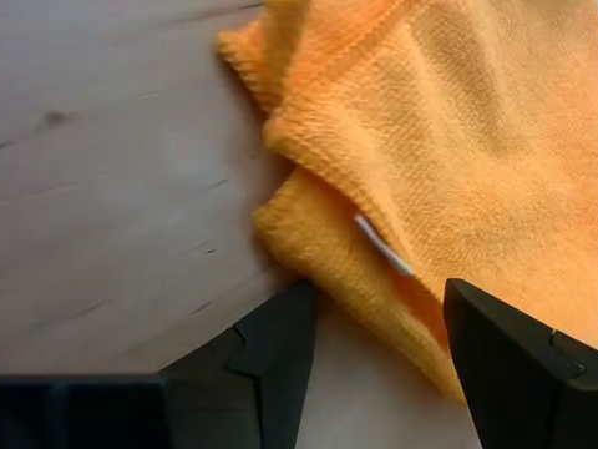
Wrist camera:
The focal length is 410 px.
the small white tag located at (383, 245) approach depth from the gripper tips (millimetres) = 5
